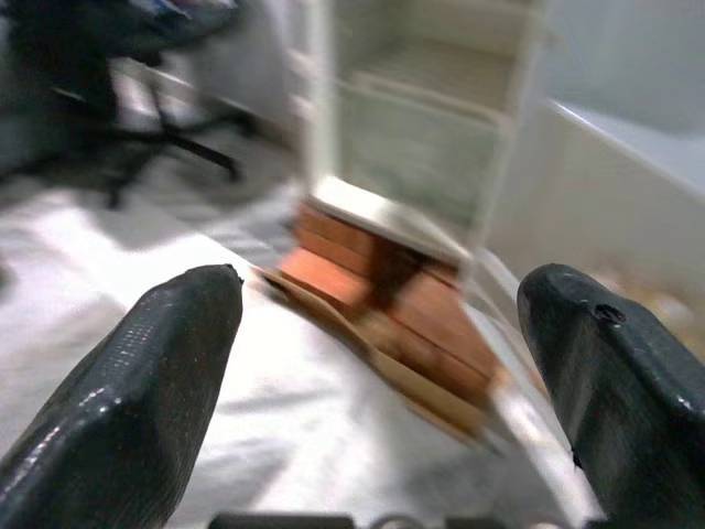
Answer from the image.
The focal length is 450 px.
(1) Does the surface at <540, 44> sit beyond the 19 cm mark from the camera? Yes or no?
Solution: Yes.
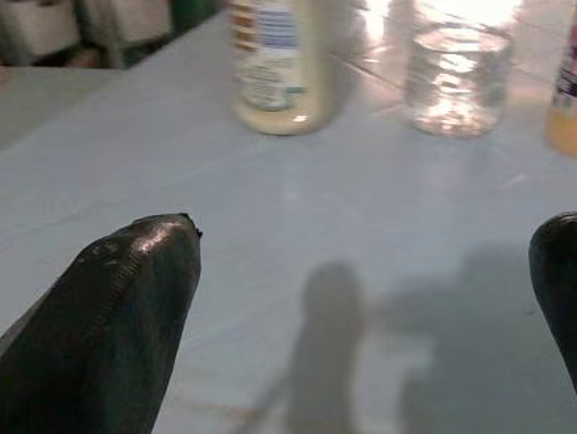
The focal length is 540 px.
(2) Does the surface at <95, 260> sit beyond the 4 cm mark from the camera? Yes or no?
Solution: Yes.
